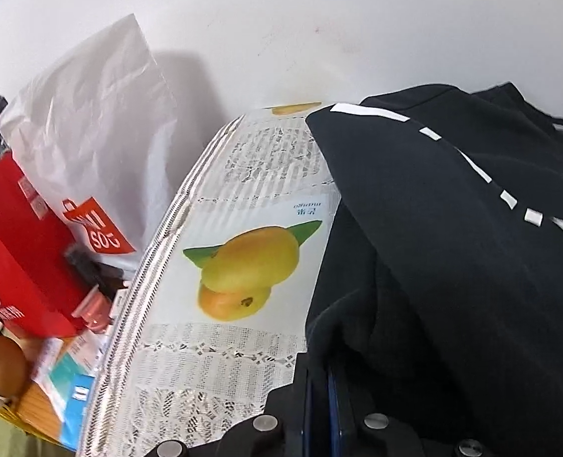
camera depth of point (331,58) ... 30 centimeters
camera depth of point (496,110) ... 25 centimeters
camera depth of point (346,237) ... 15 centimeters
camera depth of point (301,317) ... 14 centimeters
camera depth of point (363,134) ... 20 centimeters
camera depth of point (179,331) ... 14 centimeters
